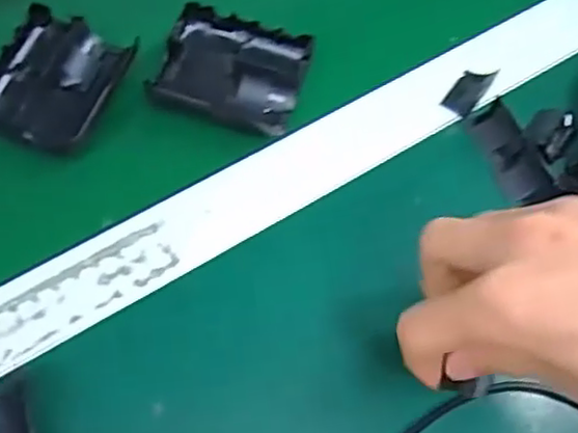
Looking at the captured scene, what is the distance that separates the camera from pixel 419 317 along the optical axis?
0.27 meters

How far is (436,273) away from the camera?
0.966 feet

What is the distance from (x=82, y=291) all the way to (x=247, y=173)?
0.11 meters

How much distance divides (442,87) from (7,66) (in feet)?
0.81

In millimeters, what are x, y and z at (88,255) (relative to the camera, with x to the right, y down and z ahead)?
(-101, 20, 341)

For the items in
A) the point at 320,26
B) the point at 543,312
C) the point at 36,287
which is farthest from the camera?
the point at 320,26

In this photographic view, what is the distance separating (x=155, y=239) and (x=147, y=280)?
2.3 centimetres

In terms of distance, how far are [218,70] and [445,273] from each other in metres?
0.18

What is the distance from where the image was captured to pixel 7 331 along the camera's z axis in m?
0.32

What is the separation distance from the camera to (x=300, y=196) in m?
0.37

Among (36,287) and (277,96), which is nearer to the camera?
(36,287)

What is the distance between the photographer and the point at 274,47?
1.300ft

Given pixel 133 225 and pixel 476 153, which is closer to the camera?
pixel 133 225

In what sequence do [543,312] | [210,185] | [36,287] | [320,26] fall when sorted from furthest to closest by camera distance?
[320,26]
[210,185]
[36,287]
[543,312]

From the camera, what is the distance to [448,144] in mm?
393

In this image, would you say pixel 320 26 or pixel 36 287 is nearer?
pixel 36 287

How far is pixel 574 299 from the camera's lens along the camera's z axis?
0.23m

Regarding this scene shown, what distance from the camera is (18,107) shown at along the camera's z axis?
367mm

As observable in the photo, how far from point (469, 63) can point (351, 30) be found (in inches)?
6.66

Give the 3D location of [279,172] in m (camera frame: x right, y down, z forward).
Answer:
(-0.005, -0.023, 0.373)

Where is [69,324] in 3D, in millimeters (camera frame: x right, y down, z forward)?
(-104, 51, 320)

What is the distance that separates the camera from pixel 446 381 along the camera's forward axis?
30.1 cm
